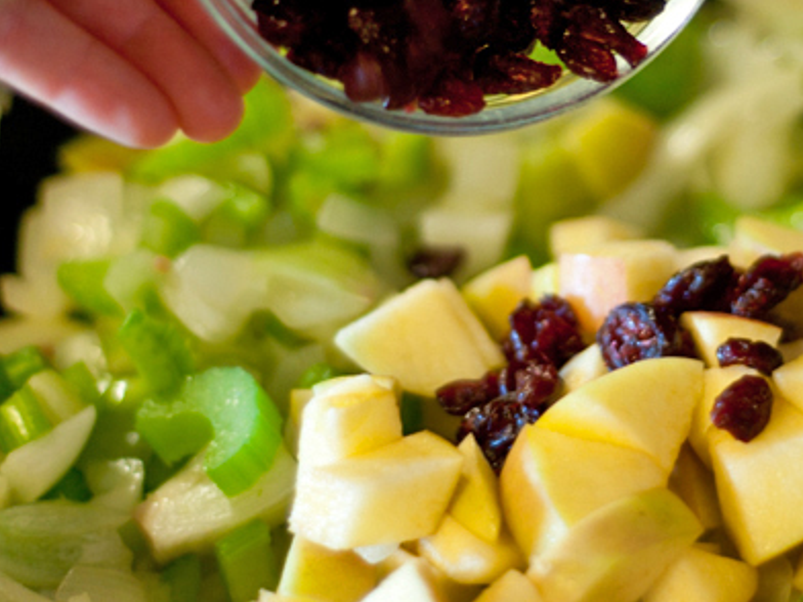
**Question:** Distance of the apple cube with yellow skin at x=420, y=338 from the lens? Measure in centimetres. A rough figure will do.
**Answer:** Roughly 26 centimetres.

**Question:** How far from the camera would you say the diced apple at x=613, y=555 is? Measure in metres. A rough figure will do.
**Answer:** Roughly 0.22 metres.

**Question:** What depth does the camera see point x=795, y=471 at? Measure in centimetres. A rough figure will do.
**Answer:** Roughly 23 centimetres.

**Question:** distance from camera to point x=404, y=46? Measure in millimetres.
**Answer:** Roughly 226 millimetres.

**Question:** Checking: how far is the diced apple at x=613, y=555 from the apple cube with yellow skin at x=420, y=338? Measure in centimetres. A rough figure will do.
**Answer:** Roughly 5 centimetres.

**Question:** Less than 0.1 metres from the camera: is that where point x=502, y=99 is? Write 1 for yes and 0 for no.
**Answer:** 0

